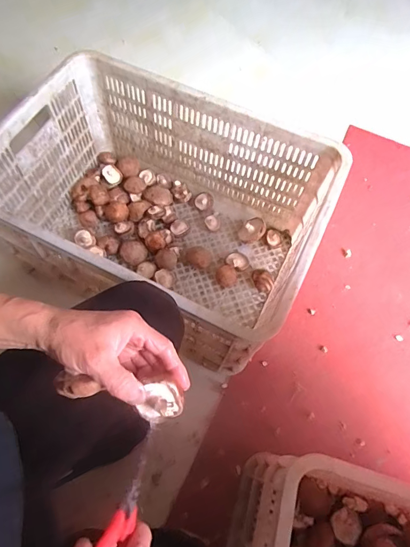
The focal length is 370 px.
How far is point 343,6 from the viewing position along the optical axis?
4.552 feet

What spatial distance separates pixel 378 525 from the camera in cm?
60.5

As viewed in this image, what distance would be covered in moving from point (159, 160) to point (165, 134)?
0.093 meters

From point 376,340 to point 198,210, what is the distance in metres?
0.508

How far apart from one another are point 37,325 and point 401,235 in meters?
0.910

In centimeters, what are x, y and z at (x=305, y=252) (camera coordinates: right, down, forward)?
(15.2, -3.2, 57.3)

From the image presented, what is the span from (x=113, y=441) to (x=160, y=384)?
0.214 metres

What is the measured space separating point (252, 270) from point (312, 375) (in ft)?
0.866

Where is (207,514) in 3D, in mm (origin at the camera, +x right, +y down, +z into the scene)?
(3, 432, 669)

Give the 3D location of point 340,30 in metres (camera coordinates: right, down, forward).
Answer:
(0.497, -0.903, 1.384)

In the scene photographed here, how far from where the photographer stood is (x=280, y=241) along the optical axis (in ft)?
2.989

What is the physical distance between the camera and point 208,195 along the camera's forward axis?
928mm

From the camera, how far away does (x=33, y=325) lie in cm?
32.3

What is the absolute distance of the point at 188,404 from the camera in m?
0.761

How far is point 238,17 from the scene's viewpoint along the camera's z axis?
1326 mm

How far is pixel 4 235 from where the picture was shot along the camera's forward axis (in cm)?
67.2

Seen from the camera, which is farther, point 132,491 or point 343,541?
point 343,541

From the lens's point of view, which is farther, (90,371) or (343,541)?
(343,541)

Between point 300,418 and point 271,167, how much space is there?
1.676 feet

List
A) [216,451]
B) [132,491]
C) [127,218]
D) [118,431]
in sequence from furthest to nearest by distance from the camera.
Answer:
[127,218] → [216,451] → [118,431] → [132,491]

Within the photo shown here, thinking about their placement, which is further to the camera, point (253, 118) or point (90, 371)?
point (253, 118)

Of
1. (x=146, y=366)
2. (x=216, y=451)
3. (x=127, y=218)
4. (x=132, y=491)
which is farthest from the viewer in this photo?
(x=127, y=218)

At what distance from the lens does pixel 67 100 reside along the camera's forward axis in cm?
76.0
